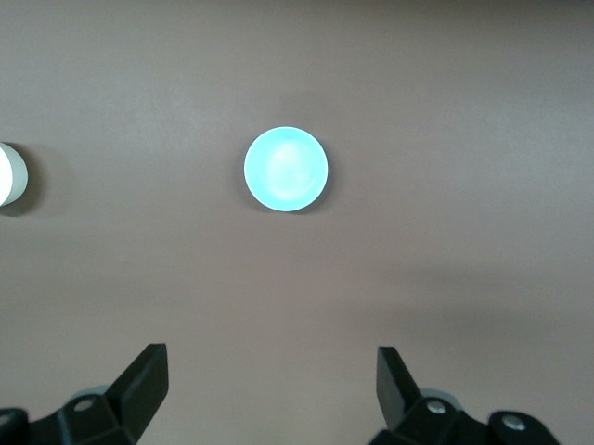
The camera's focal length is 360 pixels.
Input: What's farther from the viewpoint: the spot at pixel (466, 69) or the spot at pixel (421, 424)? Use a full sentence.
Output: Comparing the spot at pixel (466, 69) with the spot at pixel (421, 424), the object at greater depth is the spot at pixel (466, 69).
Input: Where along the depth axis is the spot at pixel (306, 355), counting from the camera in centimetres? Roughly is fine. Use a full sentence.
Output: In camera coordinates, the spot at pixel (306, 355) has a depth of 59 cm.
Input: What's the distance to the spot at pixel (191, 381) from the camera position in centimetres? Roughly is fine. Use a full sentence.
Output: The camera depth at the spot at pixel (191, 381) is 60 cm.
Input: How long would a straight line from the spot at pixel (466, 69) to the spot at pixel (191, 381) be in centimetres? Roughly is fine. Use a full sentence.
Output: The spot at pixel (466, 69) and the spot at pixel (191, 381) are 66 cm apart.
